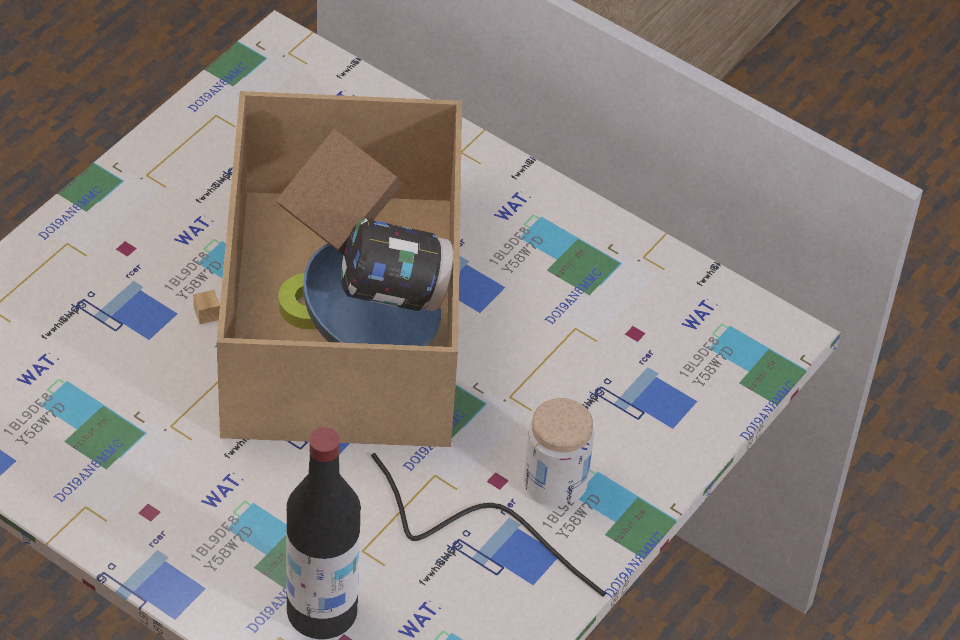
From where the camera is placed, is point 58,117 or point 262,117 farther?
point 58,117

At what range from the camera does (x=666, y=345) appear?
122.42 inches

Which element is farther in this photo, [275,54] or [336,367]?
[275,54]

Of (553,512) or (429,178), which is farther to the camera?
(429,178)

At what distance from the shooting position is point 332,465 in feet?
8.631

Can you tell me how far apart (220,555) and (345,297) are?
13.80 inches

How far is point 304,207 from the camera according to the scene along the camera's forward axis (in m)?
3.009

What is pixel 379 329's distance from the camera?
3.043 metres

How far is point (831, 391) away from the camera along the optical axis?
3.387m

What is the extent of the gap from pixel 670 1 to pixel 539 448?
1322 mm

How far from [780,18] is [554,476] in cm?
178.6

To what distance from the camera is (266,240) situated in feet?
10.423

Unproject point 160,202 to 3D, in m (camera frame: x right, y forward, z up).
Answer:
(-0.386, 3.211, 0.142)

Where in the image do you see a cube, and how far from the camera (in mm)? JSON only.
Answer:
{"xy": [206, 306], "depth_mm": 3077}

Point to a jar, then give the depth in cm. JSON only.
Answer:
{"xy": [558, 452], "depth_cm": 287.7}

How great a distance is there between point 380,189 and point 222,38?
1.484m

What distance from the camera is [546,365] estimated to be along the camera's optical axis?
308.1cm

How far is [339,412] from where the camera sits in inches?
116.13

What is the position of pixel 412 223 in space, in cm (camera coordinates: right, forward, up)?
(-8.2, 320.7, 11.7)
